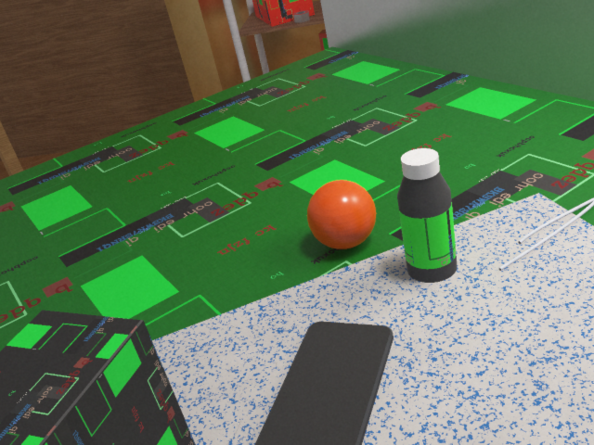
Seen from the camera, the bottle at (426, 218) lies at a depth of 523 millimeters.
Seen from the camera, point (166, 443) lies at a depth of 338 millimeters.
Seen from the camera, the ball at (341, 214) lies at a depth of 588 millimeters.
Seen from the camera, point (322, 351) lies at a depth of 499 millimeters.
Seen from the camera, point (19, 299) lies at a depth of 671 millimeters.
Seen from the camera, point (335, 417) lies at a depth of 441 millimeters.
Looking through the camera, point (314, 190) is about 745 millimeters away.
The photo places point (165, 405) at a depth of 336 millimeters.
